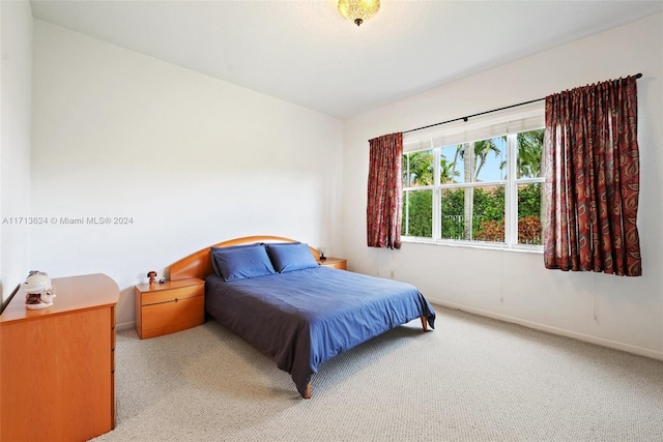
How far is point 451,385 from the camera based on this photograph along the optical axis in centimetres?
198

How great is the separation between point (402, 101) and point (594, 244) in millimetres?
2816

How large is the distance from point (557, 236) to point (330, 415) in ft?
8.52

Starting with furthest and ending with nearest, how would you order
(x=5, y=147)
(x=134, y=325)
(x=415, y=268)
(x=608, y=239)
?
(x=415, y=268)
(x=134, y=325)
(x=608, y=239)
(x=5, y=147)

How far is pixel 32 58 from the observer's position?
7.92 feet

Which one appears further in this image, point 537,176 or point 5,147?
point 537,176

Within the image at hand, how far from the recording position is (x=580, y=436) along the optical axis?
153 cm

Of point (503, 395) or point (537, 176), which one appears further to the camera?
point (537, 176)

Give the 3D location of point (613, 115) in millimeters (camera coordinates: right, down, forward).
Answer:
(2436, -912, 2451)

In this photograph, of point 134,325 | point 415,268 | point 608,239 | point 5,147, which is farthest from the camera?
point 415,268

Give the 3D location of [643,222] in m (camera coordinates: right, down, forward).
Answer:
(2.64, 0.01, 2.40)

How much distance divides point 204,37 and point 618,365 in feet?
14.8

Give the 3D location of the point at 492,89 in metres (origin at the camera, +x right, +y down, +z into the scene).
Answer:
(1.83, -1.50, 3.23)

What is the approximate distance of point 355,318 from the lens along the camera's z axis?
222 cm

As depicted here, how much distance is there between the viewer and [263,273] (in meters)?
3.32

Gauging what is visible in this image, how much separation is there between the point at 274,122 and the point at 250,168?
78 cm

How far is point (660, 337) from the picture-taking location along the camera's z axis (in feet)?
7.70

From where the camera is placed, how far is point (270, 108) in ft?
13.2

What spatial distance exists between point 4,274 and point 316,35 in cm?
282

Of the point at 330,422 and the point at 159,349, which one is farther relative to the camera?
the point at 159,349

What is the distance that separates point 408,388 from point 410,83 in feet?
11.0

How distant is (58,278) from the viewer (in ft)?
7.71

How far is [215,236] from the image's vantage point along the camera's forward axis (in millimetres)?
3521
